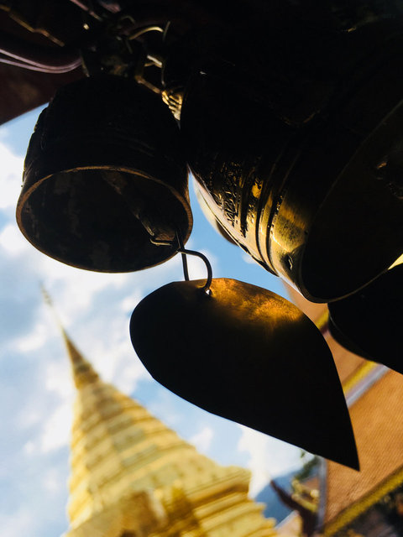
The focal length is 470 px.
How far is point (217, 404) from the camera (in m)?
0.20
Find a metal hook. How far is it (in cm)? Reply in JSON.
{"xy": [185, 260], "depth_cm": 22.7}
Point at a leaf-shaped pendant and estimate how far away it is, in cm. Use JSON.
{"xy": [246, 361], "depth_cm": 21.6}
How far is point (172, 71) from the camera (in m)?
0.23
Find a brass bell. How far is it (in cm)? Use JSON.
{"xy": [106, 178], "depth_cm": 24.2}
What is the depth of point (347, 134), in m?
0.16
